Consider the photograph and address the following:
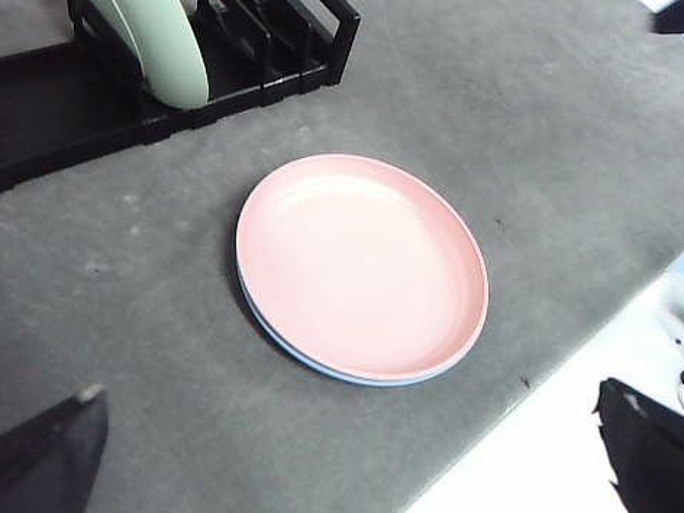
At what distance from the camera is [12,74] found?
1.771ft

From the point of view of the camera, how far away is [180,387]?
438 mm

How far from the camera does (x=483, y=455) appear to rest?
18.59 inches

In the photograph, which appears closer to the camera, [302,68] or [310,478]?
[310,478]

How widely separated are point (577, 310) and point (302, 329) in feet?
0.831

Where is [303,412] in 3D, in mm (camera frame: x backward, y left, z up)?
(-452, 26, -106)

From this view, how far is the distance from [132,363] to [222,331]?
64 mm

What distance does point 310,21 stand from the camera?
60.1cm

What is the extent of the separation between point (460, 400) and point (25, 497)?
0.420 m

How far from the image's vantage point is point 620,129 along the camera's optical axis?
74.7cm

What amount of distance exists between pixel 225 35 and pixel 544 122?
35.0 centimetres

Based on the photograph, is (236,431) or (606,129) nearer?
(236,431)

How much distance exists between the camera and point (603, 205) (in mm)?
664

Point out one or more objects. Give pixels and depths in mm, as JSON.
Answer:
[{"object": "pink plate", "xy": [361, 265], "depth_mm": 526}, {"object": "rack", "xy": [12, 113], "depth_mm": 519}]

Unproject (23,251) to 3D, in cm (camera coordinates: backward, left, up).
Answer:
(-46.3, 22.1, 0.4)

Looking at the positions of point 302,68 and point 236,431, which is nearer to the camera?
point 236,431

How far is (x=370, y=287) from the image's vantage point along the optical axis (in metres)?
0.517

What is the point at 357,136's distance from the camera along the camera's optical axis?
0.623 metres
